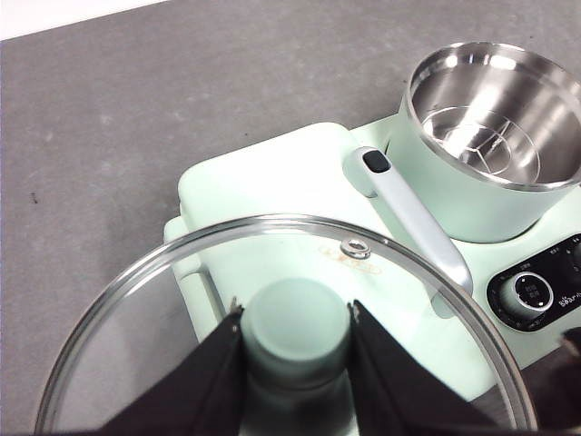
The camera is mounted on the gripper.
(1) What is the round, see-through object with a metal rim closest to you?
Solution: A glass lid
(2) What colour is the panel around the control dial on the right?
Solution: Black
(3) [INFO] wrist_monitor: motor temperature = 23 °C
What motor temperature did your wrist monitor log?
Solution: The logged motor temperature was 23 °C.
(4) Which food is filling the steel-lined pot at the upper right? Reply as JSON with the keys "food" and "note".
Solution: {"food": null, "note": "The pot has no food in it; it is empty."}
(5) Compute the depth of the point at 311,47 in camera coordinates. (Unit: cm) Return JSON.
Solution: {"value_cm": 57.4}
